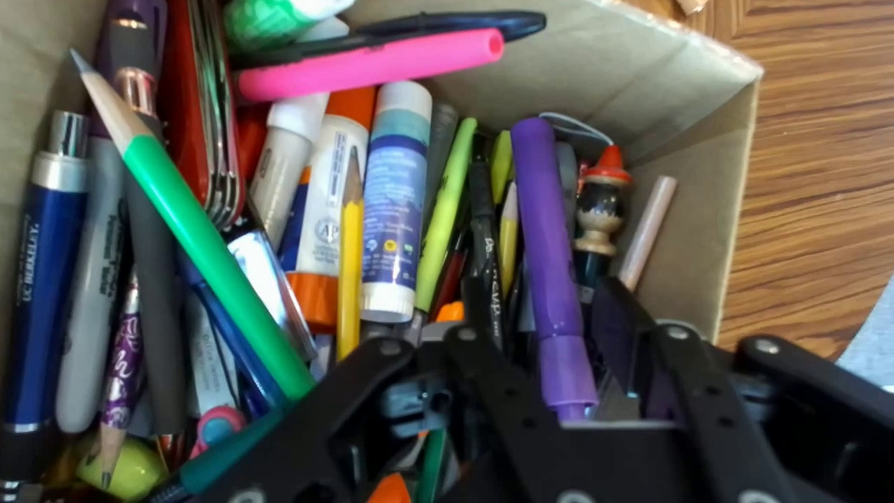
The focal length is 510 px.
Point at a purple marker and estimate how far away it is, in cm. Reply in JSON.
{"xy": [550, 237], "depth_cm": 19.2}
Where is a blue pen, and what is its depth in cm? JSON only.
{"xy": [53, 280], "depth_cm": 13.8}
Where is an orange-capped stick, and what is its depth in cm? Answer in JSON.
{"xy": [330, 189], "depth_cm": 18.3}
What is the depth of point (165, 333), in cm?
15.5
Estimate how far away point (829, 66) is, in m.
0.317
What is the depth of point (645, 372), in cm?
13.2
